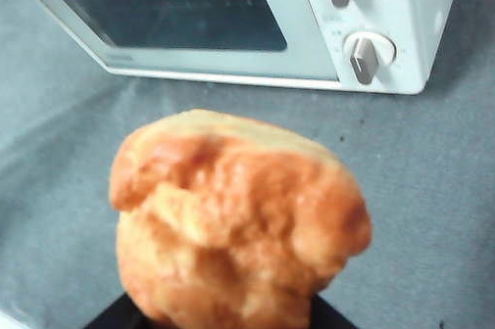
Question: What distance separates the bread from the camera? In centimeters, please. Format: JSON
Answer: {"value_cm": 7.7}

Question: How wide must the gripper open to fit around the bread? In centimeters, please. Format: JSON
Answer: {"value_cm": 4.7}

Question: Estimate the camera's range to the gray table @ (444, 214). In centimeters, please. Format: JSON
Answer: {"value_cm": 31.8}

